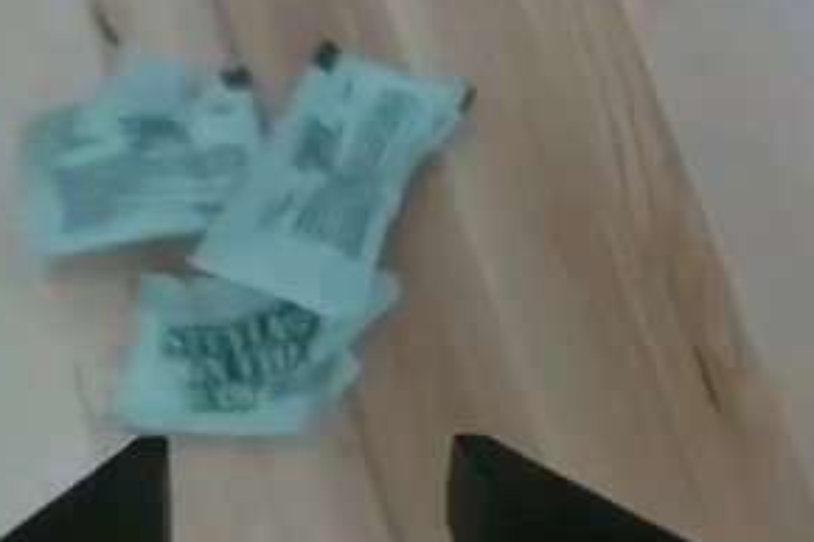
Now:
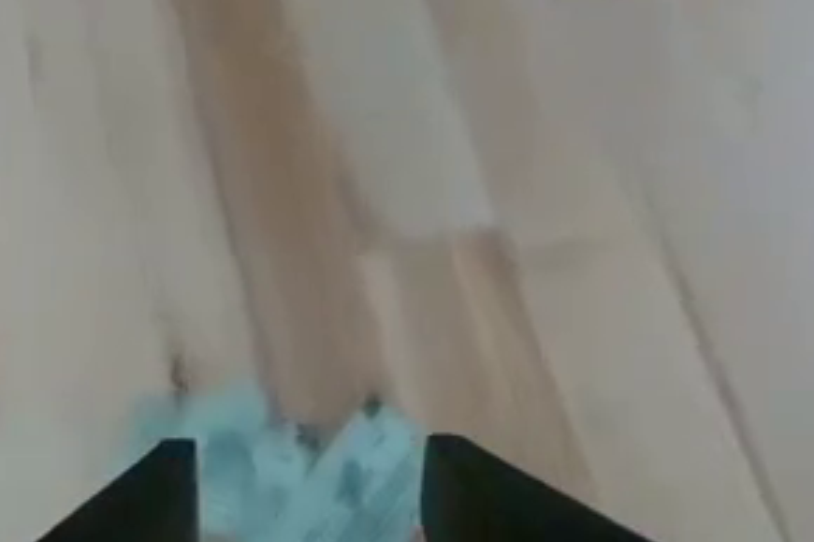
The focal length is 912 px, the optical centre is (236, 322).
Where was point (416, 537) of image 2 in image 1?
[416, 196]
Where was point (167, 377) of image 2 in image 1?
[91, 39]
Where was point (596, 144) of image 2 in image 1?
out of view
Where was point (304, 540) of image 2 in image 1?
[263, 219]
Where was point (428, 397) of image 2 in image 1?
[424, 15]
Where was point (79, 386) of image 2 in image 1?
out of view
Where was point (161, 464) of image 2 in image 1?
on the gripper
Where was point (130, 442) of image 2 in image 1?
[56, 125]
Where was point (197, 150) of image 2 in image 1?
out of view
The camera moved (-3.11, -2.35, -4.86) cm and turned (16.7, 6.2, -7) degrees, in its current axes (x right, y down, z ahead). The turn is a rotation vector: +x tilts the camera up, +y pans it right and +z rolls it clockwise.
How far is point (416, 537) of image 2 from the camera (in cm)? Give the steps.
Match in image 1: (416, 196)
Lens distortion: small
Corrected for the turn = (416, 196) rotated by (-16.7, -6.2, 7) degrees = (313, 480)
Disparity in x = 313 - 416 = -103 px
Pixels from centre = 313 - 236 = 77 px
Depth = (focal length · move right - pixels from centre · move ahead) / disparity = (912 · (-3.11) - 77 · (-4.86)) / (-103) = (-2836.32 - (-374.22)) / (-103) = -2462.1 / (-103) = 23.9 cm
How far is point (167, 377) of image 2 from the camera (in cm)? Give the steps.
Match in image 1: (91, 39)
Lens distortion: small
Corrected for the turn = (91, 39) rotated by (-16.7, -6.2, 7) degrees = (16, 289)
Disparity in x = 16 - 167 = -151 px
Pixels from centre = 16 - 236 = -220 px
Depth = (focal length · move right - pixels from centre · move ahead) / disparity = (912 · (-3.11) - (-220) · (-4.86)) / (-151) = (-2836.32 - 1069.2) / (-151) = -3905.52 / (-151) = 25.9 cm
